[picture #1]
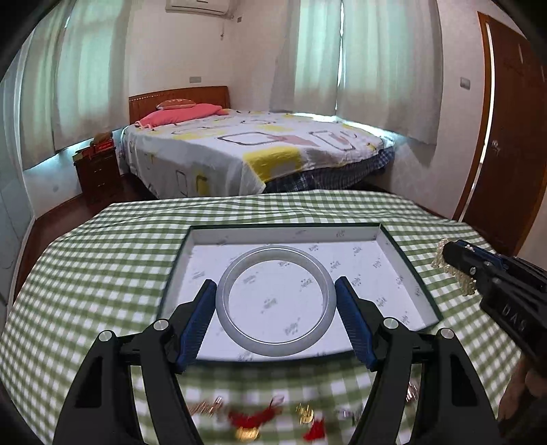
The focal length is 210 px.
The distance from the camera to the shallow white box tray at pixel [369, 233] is 35.5 centimetres.
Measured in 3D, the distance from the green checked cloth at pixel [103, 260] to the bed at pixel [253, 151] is 48.7 centimetres.
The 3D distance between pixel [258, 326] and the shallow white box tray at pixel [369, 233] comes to 25.4 centimetres.
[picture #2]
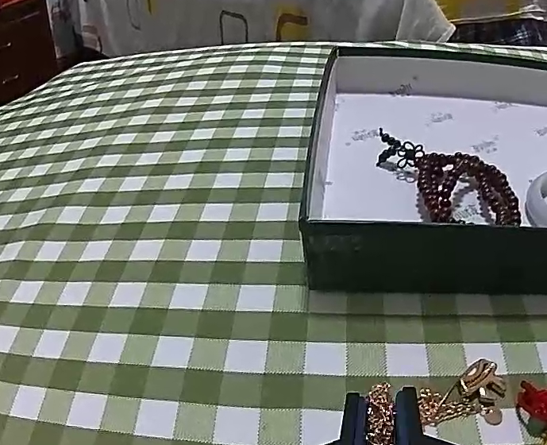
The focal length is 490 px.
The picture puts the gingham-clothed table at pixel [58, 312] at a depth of 20.3 centimetres.
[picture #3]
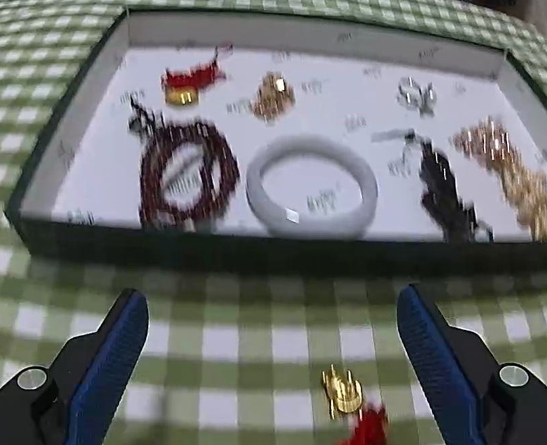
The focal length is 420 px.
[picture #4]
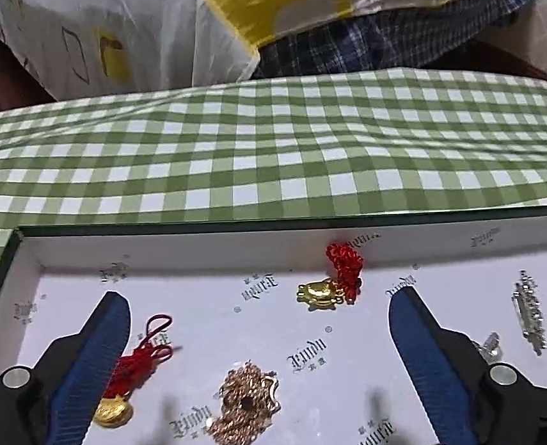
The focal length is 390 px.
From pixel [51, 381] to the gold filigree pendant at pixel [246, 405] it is 9.7 centimetres.
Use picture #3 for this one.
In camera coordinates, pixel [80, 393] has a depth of 7.4 centimetres.
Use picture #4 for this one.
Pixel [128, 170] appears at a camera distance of 25.6 centimetres.
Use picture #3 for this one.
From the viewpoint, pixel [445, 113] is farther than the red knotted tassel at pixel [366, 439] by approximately 14.6 centimetres.
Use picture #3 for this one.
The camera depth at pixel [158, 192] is 20.6 centimetres.
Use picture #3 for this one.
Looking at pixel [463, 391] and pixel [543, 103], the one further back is pixel [543, 103].
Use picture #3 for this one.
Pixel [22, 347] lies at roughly 15.3 centimetres from the camera.
